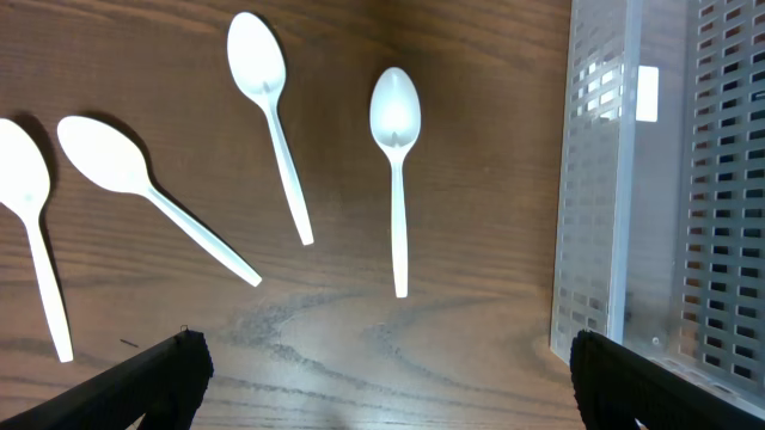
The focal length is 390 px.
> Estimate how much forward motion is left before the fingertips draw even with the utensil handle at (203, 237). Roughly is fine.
17 centimeters.
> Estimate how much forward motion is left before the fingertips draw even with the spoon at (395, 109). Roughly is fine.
22 centimeters.
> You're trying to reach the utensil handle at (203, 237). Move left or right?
Left.
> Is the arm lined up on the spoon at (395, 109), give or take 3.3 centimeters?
Yes.
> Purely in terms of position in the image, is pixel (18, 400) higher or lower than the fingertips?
Lower.
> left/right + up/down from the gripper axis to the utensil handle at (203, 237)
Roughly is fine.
Left 13 centimeters, then down 6 centimeters.
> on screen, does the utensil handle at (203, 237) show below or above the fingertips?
Above.
